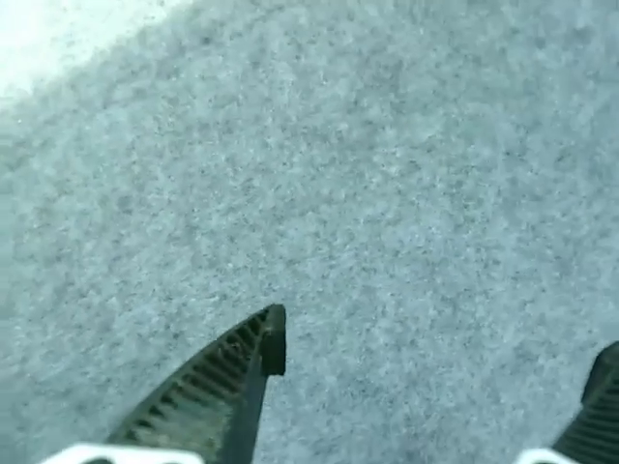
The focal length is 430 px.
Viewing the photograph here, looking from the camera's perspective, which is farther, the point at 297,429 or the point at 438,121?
the point at 438,121

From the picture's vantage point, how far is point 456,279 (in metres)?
0.173

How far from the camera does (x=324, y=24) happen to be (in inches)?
7.36

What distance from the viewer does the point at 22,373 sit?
0.157m

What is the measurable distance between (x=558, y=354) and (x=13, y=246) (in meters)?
0.213

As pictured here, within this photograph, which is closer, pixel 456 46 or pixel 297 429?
pixel 297 429

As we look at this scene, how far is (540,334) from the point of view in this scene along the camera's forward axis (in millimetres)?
171

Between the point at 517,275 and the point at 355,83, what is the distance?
0.337ft

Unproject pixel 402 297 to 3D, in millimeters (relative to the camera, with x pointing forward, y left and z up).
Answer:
(170, -32, -25)

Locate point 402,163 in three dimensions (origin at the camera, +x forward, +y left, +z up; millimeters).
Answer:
(179, -34, 28)

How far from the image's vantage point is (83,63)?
0.178 meters

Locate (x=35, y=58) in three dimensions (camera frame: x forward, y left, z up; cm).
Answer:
(17.8, 11.6, 7.1)

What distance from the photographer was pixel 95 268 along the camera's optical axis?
0.541 ft

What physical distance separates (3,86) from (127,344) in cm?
11.6

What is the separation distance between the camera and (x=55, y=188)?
0.169 m

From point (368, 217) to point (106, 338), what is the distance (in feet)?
0.356

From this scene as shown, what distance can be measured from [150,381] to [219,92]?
115 mm

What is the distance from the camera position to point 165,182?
172 mm

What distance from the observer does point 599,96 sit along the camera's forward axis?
0.190 metres

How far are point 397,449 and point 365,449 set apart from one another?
12 millimetres
